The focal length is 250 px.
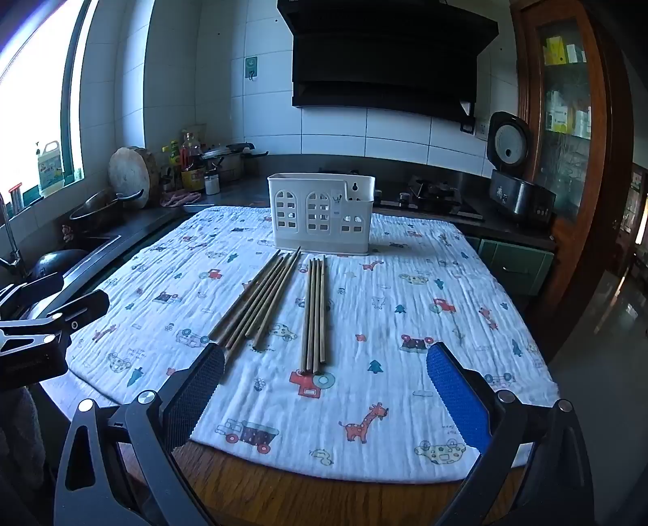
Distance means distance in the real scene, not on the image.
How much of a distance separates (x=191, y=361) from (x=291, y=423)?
0.140 m

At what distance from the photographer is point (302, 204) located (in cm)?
43.7

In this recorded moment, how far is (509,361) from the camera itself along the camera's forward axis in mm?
243

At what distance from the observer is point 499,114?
2.447 feet

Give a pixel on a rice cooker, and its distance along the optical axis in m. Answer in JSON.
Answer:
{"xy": [514, 178], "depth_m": 0.732}

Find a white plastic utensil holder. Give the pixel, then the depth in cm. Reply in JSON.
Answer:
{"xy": [321, 213], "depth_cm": 43.9}

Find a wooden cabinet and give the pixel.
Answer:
(567, 121)

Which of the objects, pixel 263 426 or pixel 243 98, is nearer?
pixel 263 426

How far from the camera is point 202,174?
97.0 centimetres

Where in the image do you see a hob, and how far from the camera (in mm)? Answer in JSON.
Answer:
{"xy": [438, 198], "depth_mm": 916}

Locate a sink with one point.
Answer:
(93, 247)

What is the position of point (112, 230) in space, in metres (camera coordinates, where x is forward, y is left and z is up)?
(0.675, 0.785, 0.167)

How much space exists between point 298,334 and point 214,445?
0.166 metres

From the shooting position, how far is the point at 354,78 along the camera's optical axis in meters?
0.870

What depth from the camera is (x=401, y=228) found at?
1.986ft

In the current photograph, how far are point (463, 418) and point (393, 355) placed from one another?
0.205 metres

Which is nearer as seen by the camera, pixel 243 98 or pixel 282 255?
pixel 282 255

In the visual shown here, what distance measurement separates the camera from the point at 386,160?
1130 millimetres

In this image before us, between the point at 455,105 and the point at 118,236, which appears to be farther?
the point at 455,105

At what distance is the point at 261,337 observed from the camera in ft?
0.943

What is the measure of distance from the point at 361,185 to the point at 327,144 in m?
0.860

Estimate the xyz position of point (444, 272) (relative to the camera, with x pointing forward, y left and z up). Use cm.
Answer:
(42.7, -22.5, 0.6)
